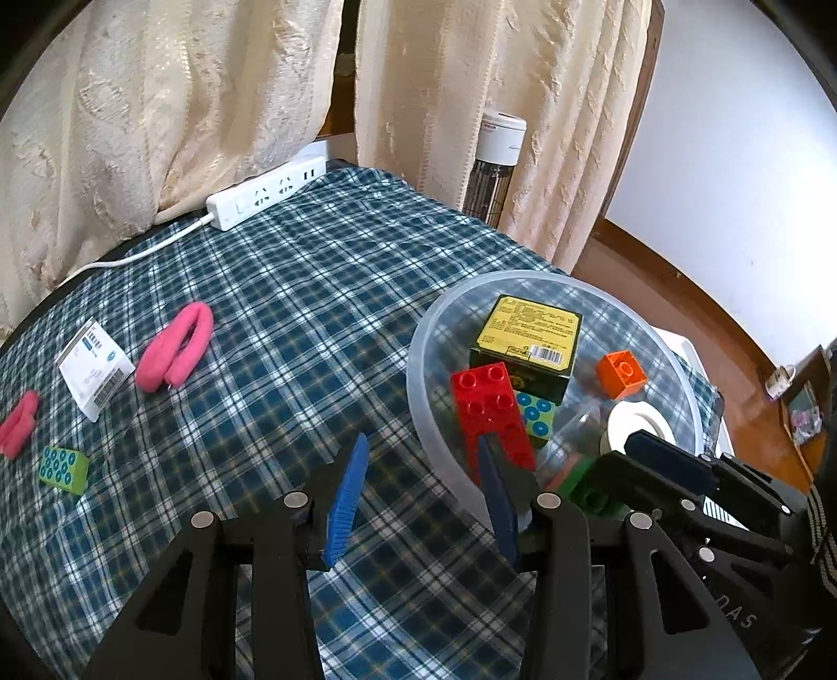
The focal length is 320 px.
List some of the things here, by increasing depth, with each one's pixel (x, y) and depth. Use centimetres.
red toy block: [484, 396], 17.0 cm
green toy block: [537, 414], 18.5 cm
pink foam loop: [173, 353], 18.6 cm
yellow and black box: [536, 342], 19.2 cm
orange toy block: [620, 375], 20.8 cm
clear plastic bowl: [441, 341], 23.5 cm
white power strip: [228, 207], 30.4 cm

